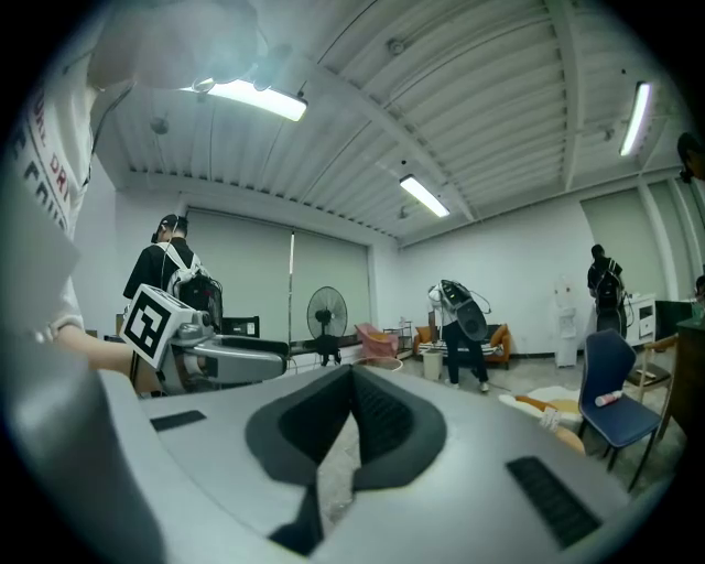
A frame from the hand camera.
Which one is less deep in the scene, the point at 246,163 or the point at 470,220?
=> The point at 246,163.
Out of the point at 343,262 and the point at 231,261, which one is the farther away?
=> The point at 343,262.
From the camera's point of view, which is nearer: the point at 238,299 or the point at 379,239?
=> The point at 238,299.
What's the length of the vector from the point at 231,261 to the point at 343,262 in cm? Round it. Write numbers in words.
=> Two hundred four centimetres.
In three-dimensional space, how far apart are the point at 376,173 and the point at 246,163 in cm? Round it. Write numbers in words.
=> One hundred seventy-six centimetres.
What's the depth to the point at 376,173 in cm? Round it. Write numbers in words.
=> Two hundred nine centimetres.
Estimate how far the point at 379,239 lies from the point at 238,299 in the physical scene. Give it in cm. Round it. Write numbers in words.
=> Three hundred twelve centimetres.
